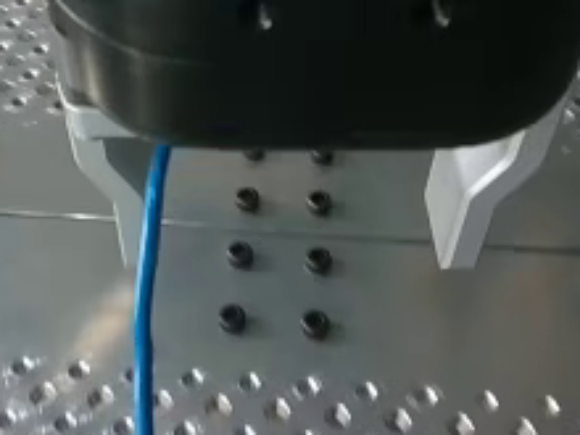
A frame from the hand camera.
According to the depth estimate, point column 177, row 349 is 28.4 cm from the camera.
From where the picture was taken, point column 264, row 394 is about 27.4 cm away.
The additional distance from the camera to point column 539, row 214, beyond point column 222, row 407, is 6.1 cm.
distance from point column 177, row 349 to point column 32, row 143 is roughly 12.7 cm
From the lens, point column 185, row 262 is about 31.0 cm away.
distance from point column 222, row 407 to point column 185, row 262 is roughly 6.3 cm
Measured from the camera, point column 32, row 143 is 35.0 cm away.
